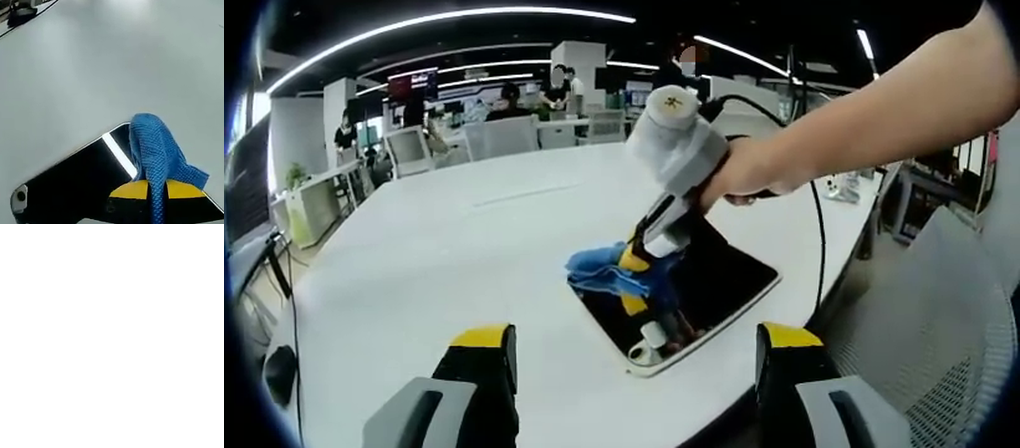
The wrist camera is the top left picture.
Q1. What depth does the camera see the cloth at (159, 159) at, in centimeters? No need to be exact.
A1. 10 centimeters

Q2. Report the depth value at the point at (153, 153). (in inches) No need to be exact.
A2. 4 inches

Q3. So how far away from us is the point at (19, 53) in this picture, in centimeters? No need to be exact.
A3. 27 centimeters

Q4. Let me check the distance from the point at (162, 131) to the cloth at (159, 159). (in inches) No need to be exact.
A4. 1 inch

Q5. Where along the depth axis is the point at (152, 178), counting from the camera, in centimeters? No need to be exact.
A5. 10 centimeters

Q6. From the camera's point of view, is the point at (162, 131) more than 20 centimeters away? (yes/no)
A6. no

